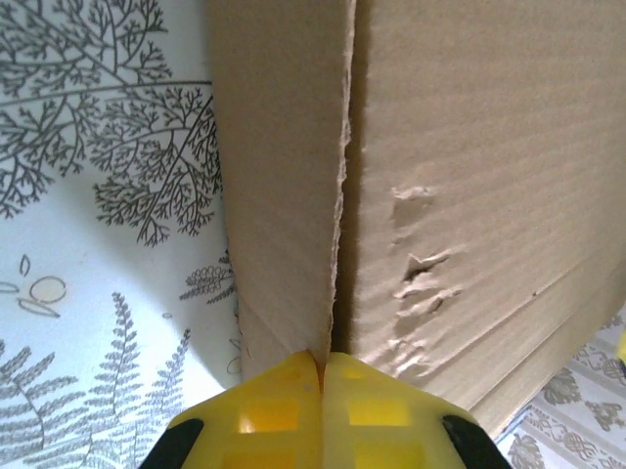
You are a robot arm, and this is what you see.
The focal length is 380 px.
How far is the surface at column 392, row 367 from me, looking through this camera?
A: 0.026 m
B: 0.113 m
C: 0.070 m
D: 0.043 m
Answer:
B
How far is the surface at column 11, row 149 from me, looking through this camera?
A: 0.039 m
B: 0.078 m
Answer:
B
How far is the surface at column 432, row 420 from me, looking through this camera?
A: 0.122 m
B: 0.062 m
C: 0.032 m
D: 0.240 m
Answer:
B
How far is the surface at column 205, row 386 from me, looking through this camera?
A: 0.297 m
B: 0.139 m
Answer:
B
